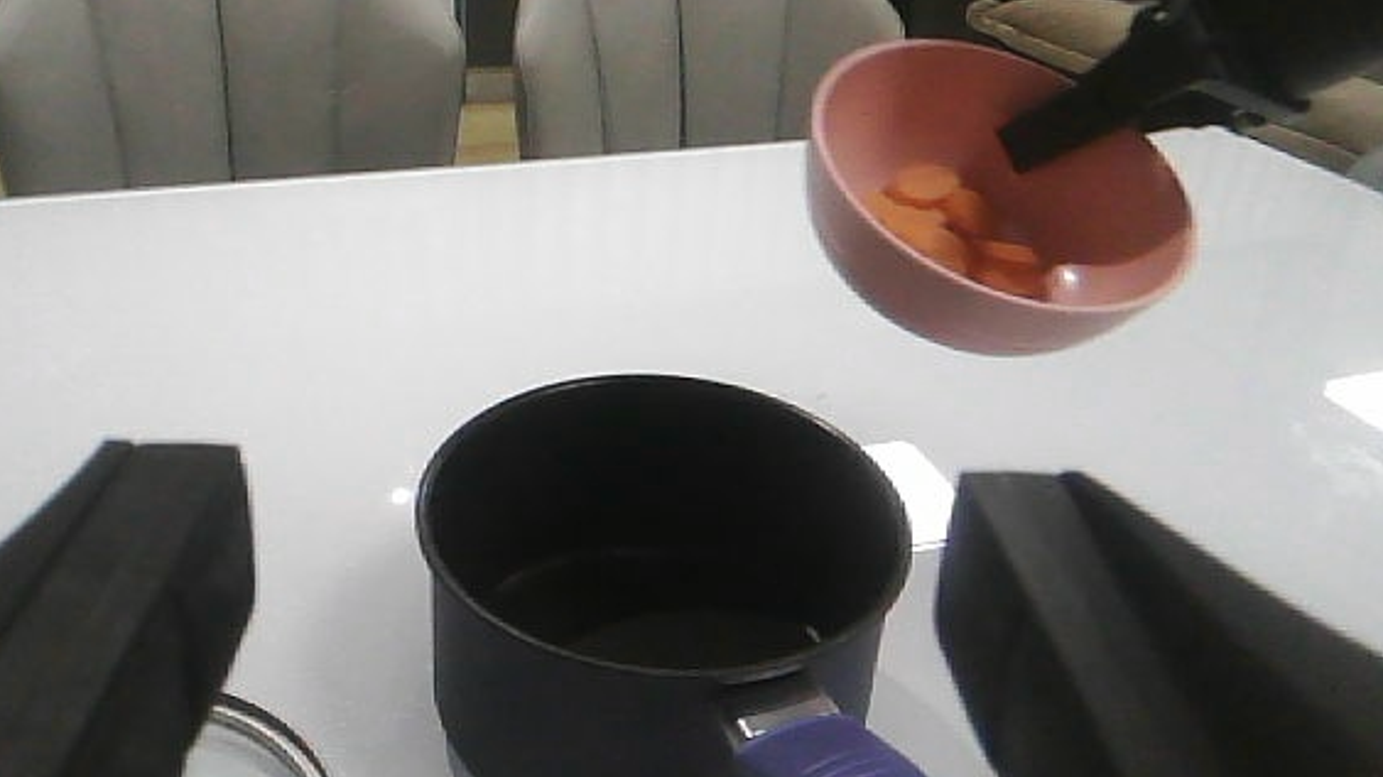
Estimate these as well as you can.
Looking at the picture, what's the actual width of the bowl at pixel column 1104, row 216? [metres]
Approximately 0.132 metres.
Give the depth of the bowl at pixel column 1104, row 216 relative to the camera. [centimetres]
Approximately 44.1 centimetres.
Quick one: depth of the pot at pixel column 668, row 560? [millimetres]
Approximately 506 millimetres.
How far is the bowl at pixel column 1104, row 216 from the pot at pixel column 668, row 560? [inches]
Approximately 8.7 inches.
